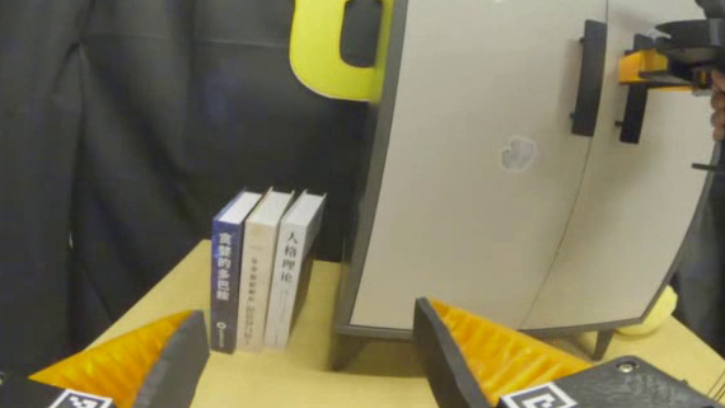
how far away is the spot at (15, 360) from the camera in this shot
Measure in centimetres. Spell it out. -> Sixty-eight centimetres
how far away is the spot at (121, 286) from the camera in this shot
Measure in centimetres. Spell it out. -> One hundred seven centimetres
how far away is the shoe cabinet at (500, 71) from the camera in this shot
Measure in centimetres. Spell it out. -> Forty-three centimetres
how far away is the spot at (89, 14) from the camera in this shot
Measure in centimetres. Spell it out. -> Seventy-seven centimetres
